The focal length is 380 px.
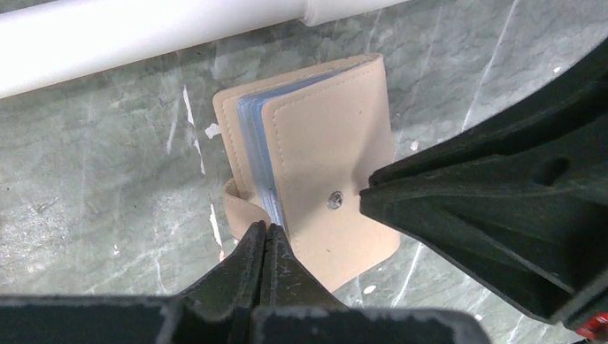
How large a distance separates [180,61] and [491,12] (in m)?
0.160

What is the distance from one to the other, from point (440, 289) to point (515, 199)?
16.1 cm

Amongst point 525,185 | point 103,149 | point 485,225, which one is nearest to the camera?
point 525,185

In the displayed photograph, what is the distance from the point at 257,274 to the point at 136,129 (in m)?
0.105

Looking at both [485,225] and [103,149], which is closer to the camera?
[485,225]

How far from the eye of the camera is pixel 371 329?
3.2cm

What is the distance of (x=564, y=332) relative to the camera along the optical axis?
335 mm

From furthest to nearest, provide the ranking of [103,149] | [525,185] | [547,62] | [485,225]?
[547,62], [103,149], [485,225], [525,185]

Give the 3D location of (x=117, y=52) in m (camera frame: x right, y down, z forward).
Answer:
(-0.064, -0.041, 0.128)

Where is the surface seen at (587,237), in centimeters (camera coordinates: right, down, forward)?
(8.6, 2.0, 11.9)

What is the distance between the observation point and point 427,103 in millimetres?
210

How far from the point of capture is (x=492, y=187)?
0.381 feet

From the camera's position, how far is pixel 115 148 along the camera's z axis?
165 mm

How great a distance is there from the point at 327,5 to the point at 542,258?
11.5cm

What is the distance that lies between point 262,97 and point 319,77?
1.13 inches

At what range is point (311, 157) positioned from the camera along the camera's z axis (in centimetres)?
15.8

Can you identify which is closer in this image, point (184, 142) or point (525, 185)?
point (525, 185)

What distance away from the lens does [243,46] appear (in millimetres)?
169

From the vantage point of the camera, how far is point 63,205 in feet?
0.541

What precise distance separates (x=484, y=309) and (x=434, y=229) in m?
0.180

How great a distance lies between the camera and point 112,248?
0.179 metres

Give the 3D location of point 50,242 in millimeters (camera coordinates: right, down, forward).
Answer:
(-117, 33, 168)
